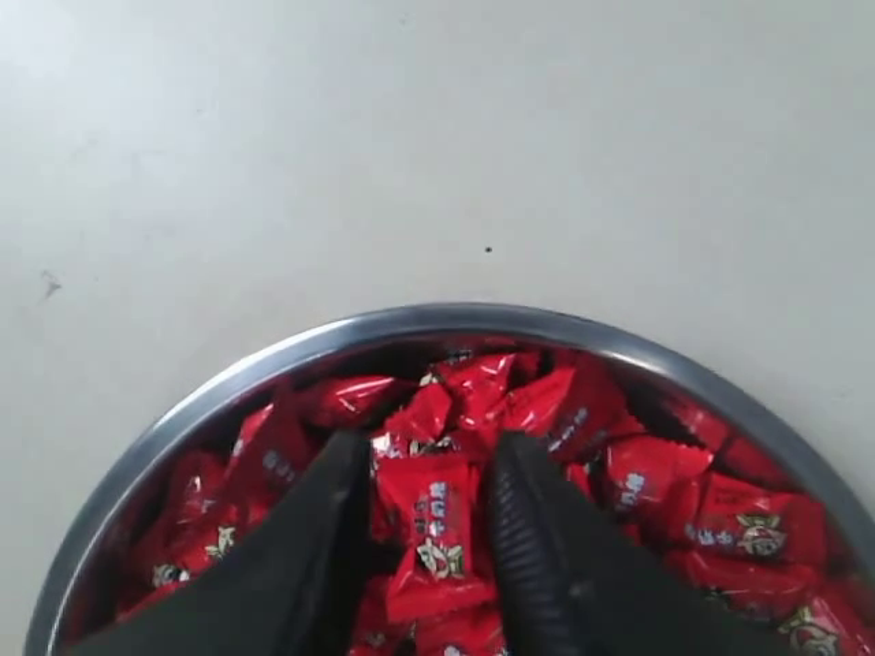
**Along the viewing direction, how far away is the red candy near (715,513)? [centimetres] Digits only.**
17.9

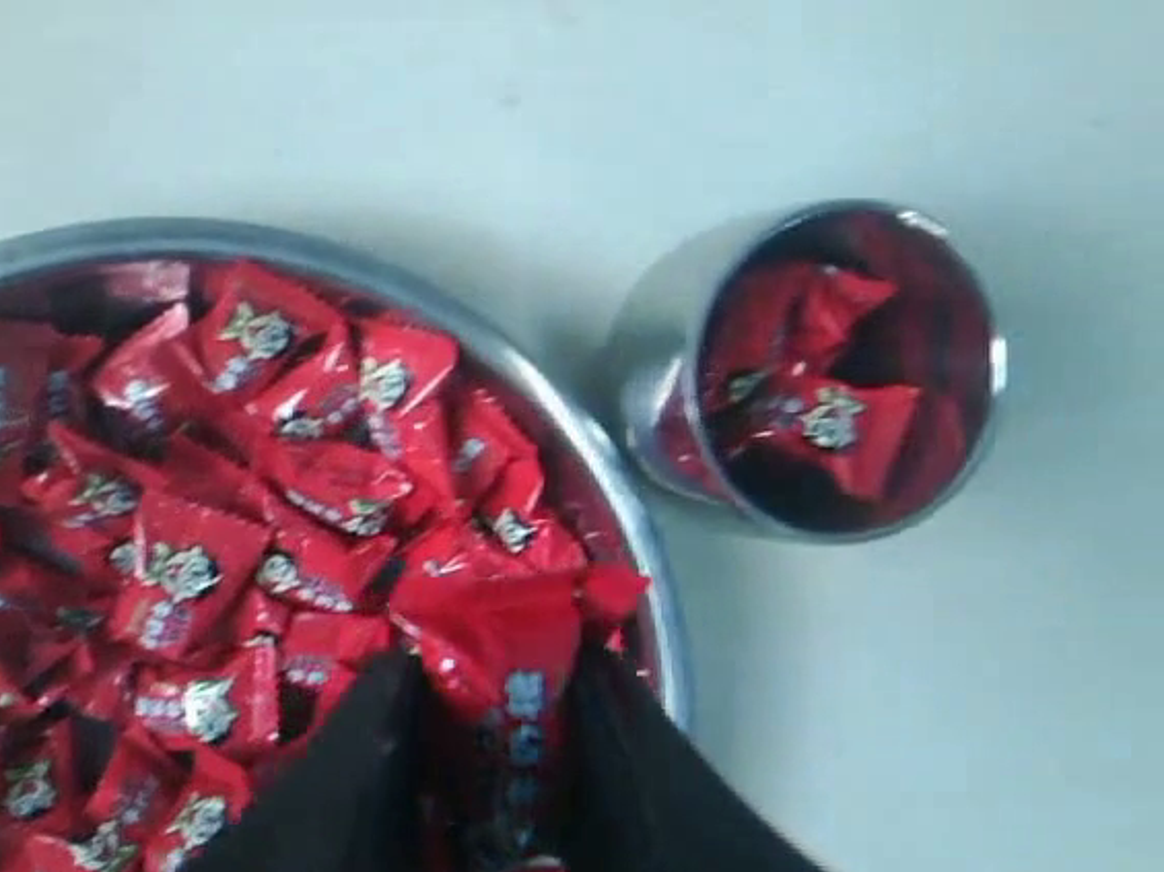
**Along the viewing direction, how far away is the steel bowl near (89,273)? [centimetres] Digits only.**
22.3

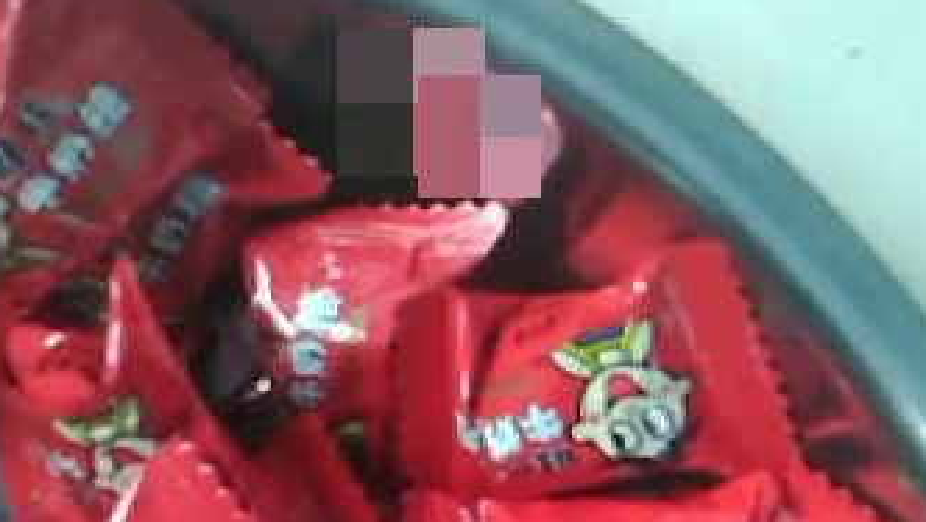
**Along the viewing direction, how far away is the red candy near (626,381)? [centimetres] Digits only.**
13.4

